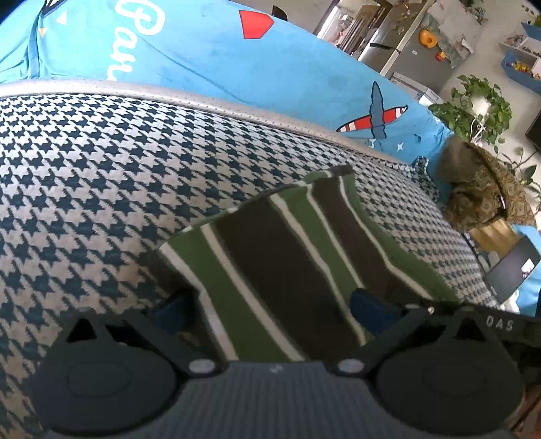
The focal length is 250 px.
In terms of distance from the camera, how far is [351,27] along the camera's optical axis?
325.7 cm

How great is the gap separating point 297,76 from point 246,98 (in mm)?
96

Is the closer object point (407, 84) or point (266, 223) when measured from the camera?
point (266, 223)

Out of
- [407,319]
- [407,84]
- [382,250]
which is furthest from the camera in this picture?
[407,84]

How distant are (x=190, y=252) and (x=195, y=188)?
86 mm

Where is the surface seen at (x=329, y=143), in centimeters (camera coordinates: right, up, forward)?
(9.5, 15.9, 42.3)

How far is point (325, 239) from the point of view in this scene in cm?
17.0

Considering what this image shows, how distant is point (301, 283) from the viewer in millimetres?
147

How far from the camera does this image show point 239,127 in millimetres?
311

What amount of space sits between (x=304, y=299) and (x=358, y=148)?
40.4cm

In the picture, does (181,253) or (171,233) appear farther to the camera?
(171,233)

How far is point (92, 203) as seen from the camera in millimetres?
151

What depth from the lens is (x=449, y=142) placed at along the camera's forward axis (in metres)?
0.512

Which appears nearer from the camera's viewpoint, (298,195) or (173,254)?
(173,254)

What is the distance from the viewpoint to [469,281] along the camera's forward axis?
0.330 m

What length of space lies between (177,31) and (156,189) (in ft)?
0.843

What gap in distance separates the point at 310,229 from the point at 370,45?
8.553 feet

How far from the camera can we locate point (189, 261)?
13.7 centimetres

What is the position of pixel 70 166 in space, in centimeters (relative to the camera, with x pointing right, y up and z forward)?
(-17.5, 5.7, 15.6)

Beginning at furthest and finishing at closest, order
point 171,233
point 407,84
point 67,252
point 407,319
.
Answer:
point 407,84, point 171,233, point 67,252, point 407,319

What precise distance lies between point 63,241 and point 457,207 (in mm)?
627

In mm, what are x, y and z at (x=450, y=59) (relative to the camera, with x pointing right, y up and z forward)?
(1474, 1465, 1353)

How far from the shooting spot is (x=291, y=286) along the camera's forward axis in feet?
0.477
